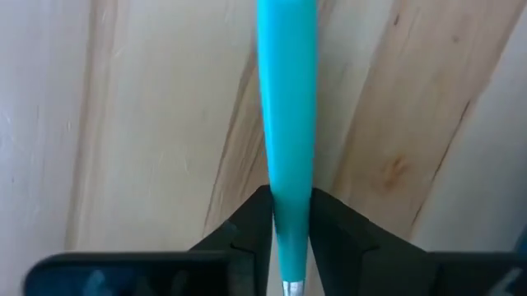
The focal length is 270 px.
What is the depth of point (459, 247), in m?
0.101
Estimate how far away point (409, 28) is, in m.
0.080
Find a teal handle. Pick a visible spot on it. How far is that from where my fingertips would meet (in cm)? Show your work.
Where the fingertips would meet: pixel (290, 197), depth ≈ 11.0 cm
Teal handle: pixel (286, 16), depth ≈ 7.0 cm
Forward = object depth - fingertip depth = 7.0 - 11.0 = -4.0 cm
Right of the fingertips ≈ -0.5 cm
Down from the fingertips ≈ -5.4 cm
Straight-line distance = √(forward² + right² + down²) = √((-4.0)² + (-0.5)² + (-5.4)²) = 6.7 cm
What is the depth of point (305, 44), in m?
0.073
